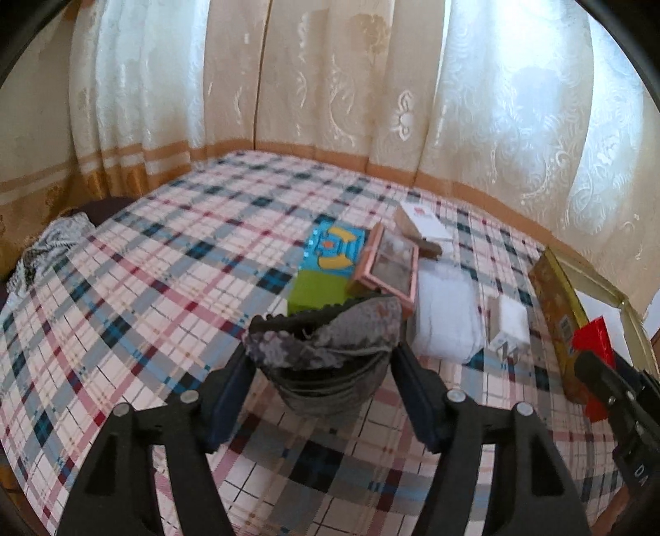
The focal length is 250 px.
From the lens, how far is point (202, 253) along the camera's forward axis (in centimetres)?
21.2

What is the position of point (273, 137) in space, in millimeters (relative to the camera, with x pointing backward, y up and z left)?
(-421, 277, 95)

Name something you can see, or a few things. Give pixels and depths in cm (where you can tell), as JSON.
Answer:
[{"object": "white carton", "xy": [420, 218], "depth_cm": 25.7}, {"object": "plaid cloth", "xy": [144, 288], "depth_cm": 17.4}, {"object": "pink-framed case", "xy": [390, 268], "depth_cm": 15.8}, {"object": "clear plastic box", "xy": [447, 319]}, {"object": "green box", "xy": [315, 290], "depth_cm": 15.3}]

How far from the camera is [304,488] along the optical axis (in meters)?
0.095

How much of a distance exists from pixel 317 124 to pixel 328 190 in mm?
154

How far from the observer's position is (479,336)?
0.152 meters

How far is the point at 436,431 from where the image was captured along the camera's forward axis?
0.205 ft

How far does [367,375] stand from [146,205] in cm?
34.1

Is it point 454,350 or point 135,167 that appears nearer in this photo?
point 454,350

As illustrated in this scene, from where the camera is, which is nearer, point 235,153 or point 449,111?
point 449,111

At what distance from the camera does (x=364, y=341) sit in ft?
0.322

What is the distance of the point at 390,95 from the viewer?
293 millimetres

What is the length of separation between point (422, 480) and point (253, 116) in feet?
1.827

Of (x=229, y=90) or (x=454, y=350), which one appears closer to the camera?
(x=454, y=350)

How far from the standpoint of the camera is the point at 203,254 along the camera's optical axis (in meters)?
0.212

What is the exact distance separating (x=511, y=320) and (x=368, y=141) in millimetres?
347

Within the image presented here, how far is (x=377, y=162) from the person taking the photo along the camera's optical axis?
383 mm

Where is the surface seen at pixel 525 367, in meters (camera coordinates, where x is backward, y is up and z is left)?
(-0.156, -0.074, -0.176)
